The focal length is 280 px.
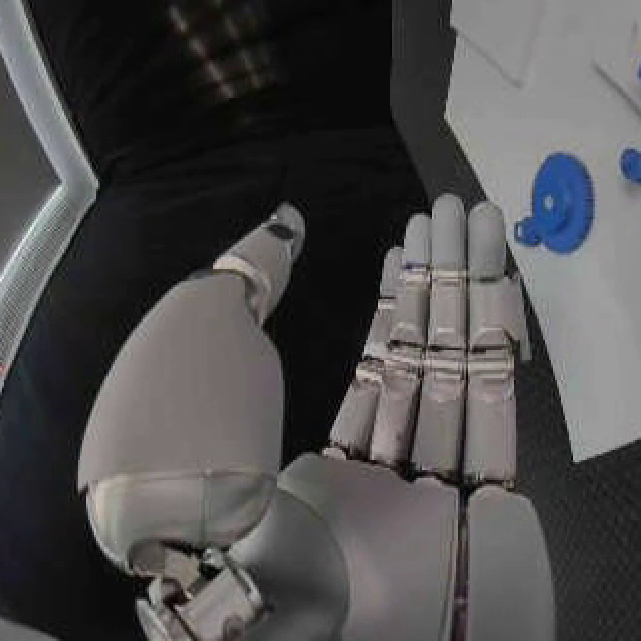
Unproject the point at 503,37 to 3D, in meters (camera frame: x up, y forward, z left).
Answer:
(0.207, 0.162, -0.174)

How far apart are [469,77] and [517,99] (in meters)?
0.097

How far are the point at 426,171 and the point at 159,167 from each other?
164.3 cm

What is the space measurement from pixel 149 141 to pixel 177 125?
0.764 feet

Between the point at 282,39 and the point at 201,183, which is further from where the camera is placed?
the point at 201,183

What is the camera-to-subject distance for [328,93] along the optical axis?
1.130 meters

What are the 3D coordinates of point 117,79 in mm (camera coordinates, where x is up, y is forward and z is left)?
(1016, 958, 1080)

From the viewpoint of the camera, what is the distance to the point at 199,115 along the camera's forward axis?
1204 millimetres

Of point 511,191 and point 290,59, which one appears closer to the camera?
point 511,191

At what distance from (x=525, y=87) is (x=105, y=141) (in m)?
2.020

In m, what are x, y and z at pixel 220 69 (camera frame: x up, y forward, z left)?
(0.961, 1.019, 0.478)

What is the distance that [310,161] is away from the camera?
3.920ft

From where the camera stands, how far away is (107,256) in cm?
113.9

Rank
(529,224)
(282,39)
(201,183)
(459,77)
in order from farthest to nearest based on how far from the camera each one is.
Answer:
(201,183), (282,39), (459,77), (529,224)

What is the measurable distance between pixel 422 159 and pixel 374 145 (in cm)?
87.0

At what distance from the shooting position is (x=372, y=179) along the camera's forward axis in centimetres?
109.3

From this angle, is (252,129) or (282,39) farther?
(252,129)

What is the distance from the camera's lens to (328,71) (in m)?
1.044

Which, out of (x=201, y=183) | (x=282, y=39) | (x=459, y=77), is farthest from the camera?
(x=201, y=183)

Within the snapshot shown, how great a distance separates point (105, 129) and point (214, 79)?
31.81 inches

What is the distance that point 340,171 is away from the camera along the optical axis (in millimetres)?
1137

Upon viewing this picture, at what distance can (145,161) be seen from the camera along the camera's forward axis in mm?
1393

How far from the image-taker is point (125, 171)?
1.424 m
